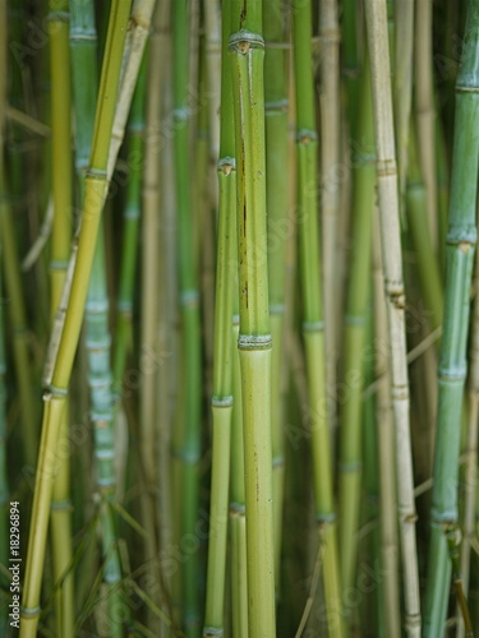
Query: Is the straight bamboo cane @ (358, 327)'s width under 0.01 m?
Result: no
